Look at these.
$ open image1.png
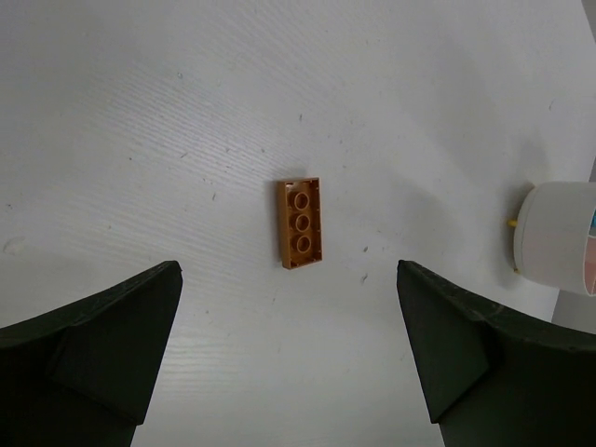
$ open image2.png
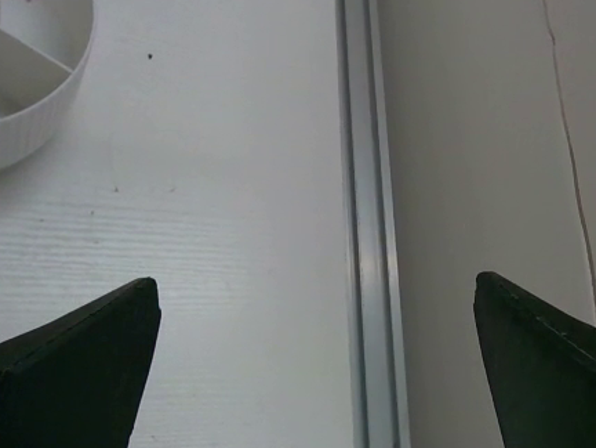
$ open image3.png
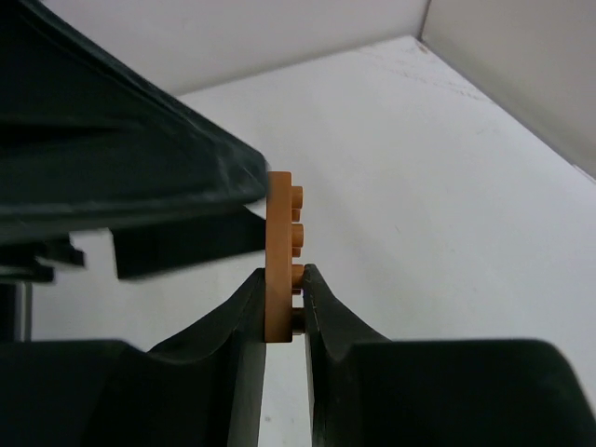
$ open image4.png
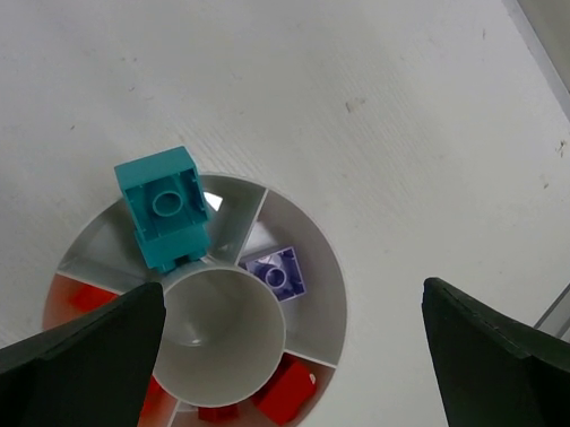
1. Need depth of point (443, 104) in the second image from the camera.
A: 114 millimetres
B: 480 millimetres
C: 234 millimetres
B
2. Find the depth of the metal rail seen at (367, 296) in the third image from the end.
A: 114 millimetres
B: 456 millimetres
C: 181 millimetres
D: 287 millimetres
B
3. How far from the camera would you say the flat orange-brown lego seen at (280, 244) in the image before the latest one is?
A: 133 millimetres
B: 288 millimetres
A
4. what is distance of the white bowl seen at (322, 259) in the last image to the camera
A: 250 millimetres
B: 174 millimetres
A
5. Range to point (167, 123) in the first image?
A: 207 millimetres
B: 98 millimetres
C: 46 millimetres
A
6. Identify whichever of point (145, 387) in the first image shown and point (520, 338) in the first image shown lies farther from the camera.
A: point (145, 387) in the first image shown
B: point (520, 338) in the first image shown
A
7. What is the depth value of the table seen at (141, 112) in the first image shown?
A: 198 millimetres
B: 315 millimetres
A
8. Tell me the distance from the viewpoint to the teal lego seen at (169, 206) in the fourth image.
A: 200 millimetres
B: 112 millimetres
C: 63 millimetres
A
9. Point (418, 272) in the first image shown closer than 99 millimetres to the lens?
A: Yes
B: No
B
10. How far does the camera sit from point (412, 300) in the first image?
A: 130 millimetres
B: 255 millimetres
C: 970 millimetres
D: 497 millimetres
A
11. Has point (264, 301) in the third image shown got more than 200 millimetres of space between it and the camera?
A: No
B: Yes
A
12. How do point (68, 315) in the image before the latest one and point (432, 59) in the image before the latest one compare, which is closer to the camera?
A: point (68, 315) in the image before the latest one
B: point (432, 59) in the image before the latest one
A
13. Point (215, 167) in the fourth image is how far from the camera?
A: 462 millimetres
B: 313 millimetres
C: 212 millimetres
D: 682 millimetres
B
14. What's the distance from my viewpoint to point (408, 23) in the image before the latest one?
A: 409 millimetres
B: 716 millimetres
B
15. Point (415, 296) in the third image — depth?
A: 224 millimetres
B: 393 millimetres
B
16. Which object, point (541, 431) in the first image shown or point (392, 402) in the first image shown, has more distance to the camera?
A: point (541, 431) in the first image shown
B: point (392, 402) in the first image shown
B
